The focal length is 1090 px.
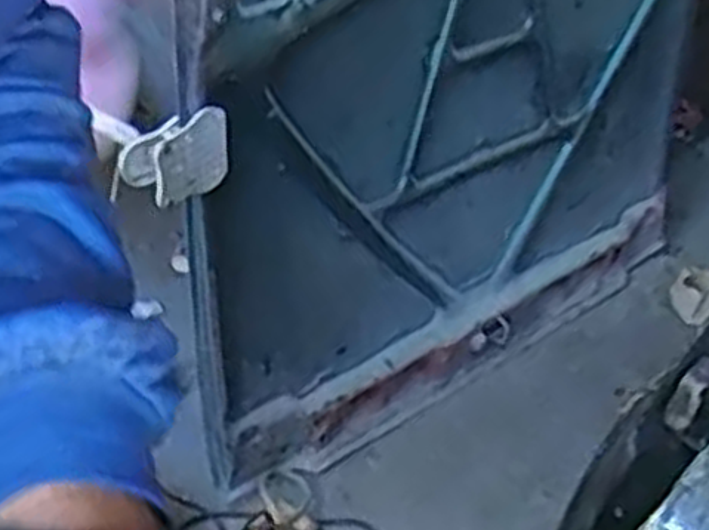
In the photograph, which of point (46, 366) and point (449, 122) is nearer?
point (46, 366)

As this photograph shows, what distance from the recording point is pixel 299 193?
1549mm

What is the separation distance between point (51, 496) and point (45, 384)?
0.105 ft

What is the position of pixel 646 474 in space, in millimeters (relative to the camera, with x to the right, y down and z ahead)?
(184, 132, 694)

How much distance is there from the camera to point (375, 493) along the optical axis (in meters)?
1.80

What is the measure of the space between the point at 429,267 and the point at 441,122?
25.3cm

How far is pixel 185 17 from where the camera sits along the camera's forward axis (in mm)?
1279

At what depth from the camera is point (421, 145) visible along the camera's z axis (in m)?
1.71

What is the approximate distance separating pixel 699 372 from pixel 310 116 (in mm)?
964

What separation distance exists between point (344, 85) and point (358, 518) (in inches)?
27.02

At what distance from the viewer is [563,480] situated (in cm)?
188.0

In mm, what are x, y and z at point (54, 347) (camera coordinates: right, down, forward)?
(-81, 22, 293)

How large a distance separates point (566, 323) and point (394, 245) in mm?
617

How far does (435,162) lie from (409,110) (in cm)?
15.7

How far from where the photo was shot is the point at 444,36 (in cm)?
161.3

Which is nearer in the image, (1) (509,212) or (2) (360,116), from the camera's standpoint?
(2) (360,116)

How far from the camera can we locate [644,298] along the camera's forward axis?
2.31 metres

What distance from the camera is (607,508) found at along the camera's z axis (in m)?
0.72

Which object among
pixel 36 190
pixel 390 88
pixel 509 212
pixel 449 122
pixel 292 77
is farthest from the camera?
pixel 509 212

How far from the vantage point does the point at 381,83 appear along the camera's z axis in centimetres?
157.6

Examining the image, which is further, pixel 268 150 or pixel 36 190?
pixel 268 150

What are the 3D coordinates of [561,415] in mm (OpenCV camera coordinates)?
(384, 278, 2037)

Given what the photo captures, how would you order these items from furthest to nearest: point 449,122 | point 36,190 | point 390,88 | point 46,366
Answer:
1. point 449,122
2. point 390,88
3. point 36,190
4. point 46,366
